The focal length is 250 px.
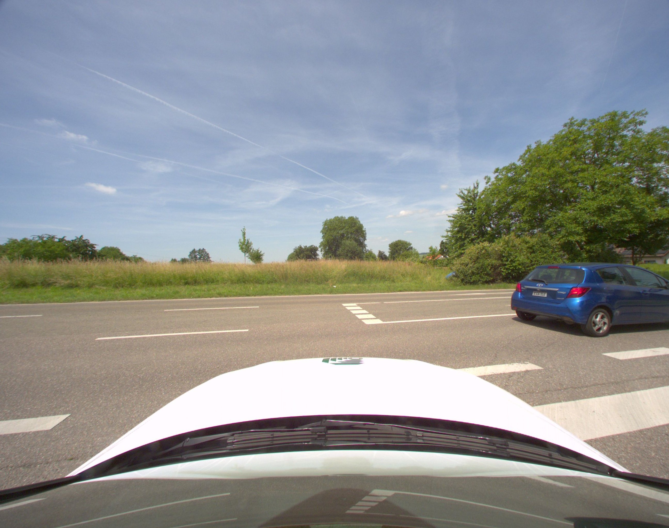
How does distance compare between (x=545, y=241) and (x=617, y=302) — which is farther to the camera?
(x=545, y=241)

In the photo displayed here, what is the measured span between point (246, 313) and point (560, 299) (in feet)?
24.9

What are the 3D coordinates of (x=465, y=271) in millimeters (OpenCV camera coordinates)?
(7476, 525, 14775)

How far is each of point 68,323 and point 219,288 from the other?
6.41 m

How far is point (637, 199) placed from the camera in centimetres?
1500

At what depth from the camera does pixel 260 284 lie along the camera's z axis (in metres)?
13.4

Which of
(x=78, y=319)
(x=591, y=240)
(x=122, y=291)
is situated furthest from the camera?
(x=591, y=240)

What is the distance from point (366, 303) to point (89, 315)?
8391 mm

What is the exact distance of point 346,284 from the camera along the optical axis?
14.4m

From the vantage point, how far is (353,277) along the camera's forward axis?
1518 centimetres

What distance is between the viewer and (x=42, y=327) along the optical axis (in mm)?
5957

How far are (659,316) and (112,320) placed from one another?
1309 cm

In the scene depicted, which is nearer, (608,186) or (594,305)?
(594,305)

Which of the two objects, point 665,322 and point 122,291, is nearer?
point 665,322

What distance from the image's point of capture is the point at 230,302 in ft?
31.7

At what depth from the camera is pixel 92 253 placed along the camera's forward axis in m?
54.8

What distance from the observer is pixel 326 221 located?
7679cm

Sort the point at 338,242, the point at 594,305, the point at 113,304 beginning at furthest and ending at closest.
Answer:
the point at 338,242 → the point at 113,304 → the point at 594,305

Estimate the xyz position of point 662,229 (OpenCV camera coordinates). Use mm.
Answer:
(21490, -2205, 16653)

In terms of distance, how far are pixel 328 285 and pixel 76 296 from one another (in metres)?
11.2

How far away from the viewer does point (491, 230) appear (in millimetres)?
23755

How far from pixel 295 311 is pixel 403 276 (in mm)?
10106

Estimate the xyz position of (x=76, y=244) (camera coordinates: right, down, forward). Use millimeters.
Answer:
(-55037, -3637, 52323)
